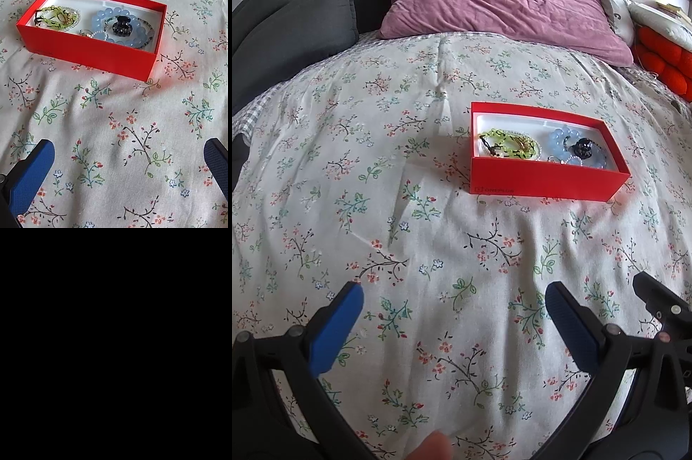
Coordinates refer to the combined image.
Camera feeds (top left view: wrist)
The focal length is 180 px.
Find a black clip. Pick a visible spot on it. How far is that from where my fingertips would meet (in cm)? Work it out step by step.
Where the fingertips would meet: at (131, 138), depth ≈ 12.9 cm
Black clip: at (122, 26), depth ≈ 21.1 cm
Forward = object depth - fingertip depth = 21.1 - 12.9 = 8.2 cm
Right of the fingertips ≈ -1.0 cm
Down from the fingertips ≈ -11.3 cm
Straight-line distance = sqrt(forward^2 + right^2 + down^2) = sqrt(8.2^2 + (-1.0)^2 + (-11.3)^2) = 14.0 cm
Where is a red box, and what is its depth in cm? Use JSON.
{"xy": [88, 50], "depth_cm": 19.7}
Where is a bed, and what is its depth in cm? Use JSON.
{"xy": [158, 117], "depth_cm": 20.0}
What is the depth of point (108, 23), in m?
0.218
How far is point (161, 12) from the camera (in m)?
0.226
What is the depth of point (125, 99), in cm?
20.7
